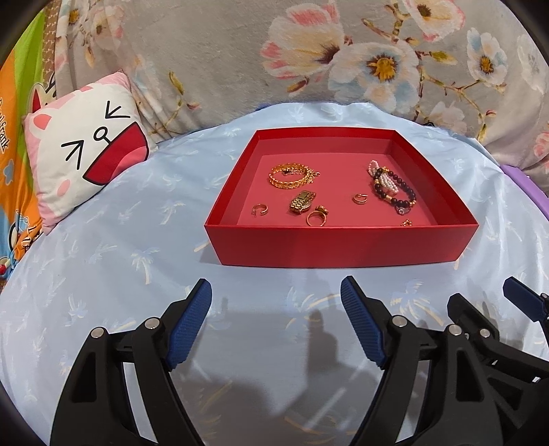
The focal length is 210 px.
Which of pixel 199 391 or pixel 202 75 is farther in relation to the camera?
pixel 202 75

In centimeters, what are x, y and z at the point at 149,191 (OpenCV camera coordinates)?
(-21.5, -5.3, 31.4)

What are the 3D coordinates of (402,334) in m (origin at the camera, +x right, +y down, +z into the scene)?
(0.049, 0.043, 0.061)

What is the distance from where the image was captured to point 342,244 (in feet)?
0.494

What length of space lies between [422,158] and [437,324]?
0.205 m

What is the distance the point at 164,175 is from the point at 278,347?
0.341 m

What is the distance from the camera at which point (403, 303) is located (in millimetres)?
136

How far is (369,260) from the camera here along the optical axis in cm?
16.1

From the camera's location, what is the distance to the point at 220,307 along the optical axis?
0.152 meters

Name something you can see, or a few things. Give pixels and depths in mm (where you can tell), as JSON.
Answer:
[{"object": "orange cartoon cloth", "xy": [14, 178]}, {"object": "jewelry", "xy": [292, 177], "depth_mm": 293}, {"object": "pale blue sheet", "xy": [137, 240], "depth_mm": 223}, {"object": "grey blanket", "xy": [223, 62], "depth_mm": 358}, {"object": "red tray", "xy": [343, 245], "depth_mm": 152}, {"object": "cat-face pillow", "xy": [86, 161]}]

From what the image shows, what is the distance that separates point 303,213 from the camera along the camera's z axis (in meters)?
0.233

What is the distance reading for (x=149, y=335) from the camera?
6.1 cm

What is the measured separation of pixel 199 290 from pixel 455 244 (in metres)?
0.208

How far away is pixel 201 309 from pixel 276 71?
0.465m

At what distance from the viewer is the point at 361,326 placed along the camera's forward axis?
8.1cm

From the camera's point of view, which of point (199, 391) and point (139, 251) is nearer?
point (199, 391)

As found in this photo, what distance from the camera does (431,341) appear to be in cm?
5.8

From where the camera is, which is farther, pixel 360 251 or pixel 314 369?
pixel 360 251
